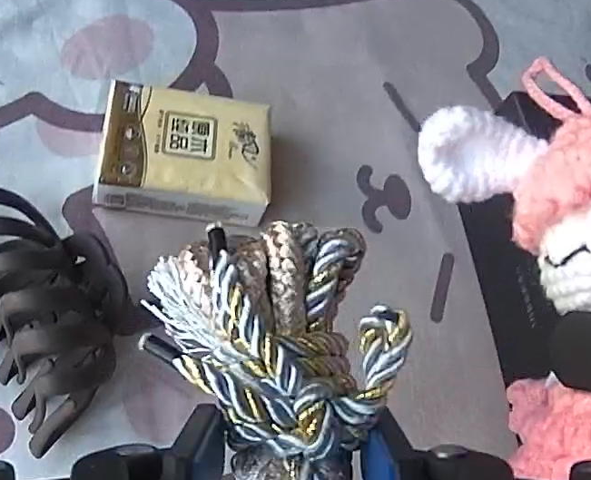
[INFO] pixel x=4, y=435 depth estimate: 24 centimetres
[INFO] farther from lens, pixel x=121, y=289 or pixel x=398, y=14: pixel x=398, y=14
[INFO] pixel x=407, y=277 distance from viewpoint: 32 centimetres
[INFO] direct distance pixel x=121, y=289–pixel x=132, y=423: 6 centimetres
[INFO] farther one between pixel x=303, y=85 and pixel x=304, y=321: pixel x=303, y=85
